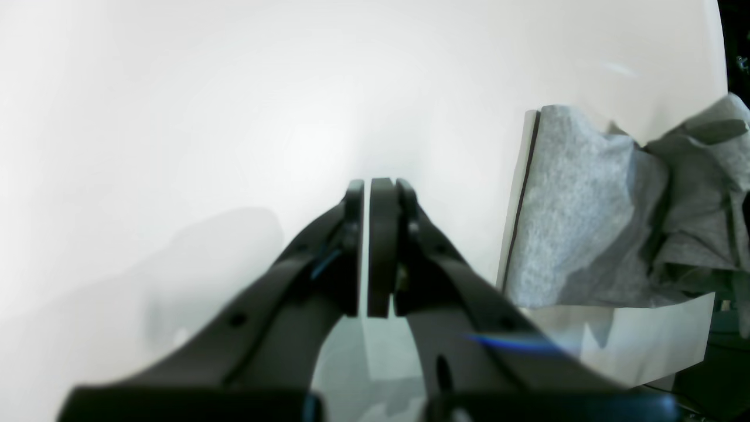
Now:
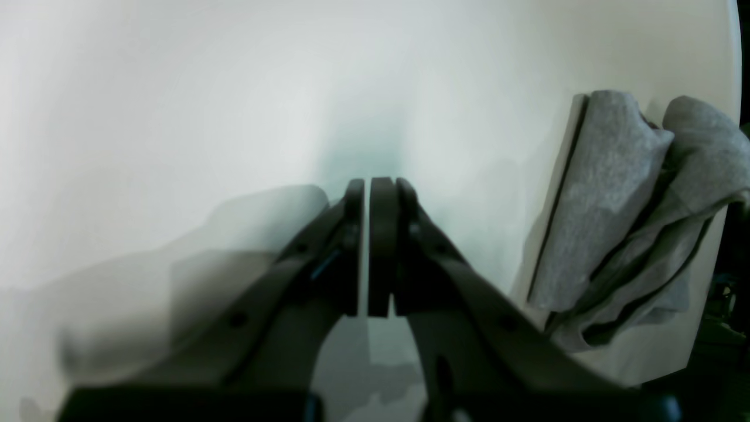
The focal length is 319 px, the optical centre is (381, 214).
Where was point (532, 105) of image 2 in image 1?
[484, 124]
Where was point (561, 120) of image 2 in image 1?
[515, 133]
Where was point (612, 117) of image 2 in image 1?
[558, 127]
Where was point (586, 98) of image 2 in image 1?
[538, 113]
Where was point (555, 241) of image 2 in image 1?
[520, 241]
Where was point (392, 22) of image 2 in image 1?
[345, 73]
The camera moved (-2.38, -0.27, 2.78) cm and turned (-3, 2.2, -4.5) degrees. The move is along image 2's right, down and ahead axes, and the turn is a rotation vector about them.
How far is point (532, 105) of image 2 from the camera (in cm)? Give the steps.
Same point in image 1: (484, 124)
Lens distortion: small
Corrected for the turn = (484, 124) rotated by (3, -2.2, 4.5) degrees = (480, 115)
Shift in x = 480 - 532 = -52 px
Pixels from centre = 480 - 381 = 99 px
Depth = (focal length · move right - pixels from centre · move ahead) / shift = (319 · (-2.38) - 99 · 2.78) / (-52) = (-759.22 - 275.22) / (-52) = -1034.44 / (-52) = 19.9 cm
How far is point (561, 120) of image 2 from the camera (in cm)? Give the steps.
Same point in image 1: (515, 133)
Lens distortion: small
Corrected for the turn = (515, 133) rotated by (3, -2.2, 4.5) degrees = (509, 127)
Shift in x = 509 - 561 = -52 px
Pixels from centre = 509 - 381 = 128 px
Depth = (focal length · move right - pixels from centre · move ahead) / shift = (319 · (-2.38) - 128 · 2.78) / (-52) = (-759.22 - 355.84) / (-52) = -1115.06 / (-52) = 21.4 cm
